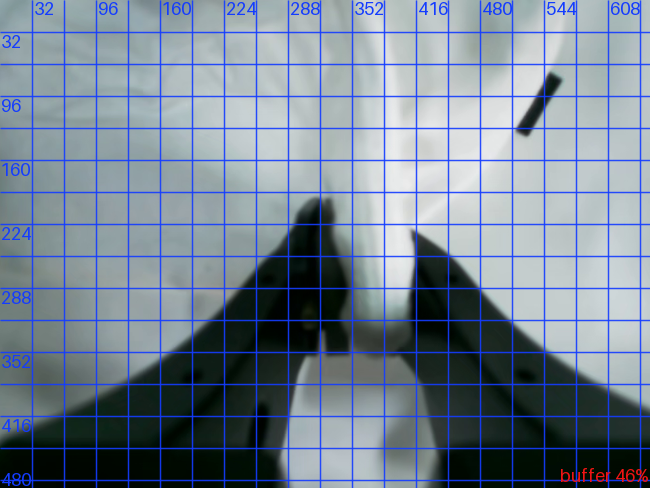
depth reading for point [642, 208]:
4 inches
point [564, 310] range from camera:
4 inches
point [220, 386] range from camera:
2 inches
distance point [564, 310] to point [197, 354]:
4 inches
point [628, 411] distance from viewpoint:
2 inches
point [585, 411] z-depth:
2 inches
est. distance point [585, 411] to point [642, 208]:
3 inches
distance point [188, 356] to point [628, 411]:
3 inches
